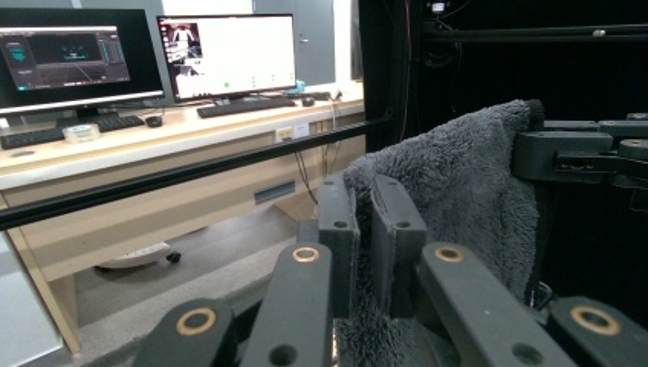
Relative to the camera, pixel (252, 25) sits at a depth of 154.0 centimetres.
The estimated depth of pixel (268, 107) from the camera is 153.4 centimetres.
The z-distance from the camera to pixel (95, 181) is 106.9 centimetres.
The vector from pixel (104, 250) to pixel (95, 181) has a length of 28.5 centimetres.
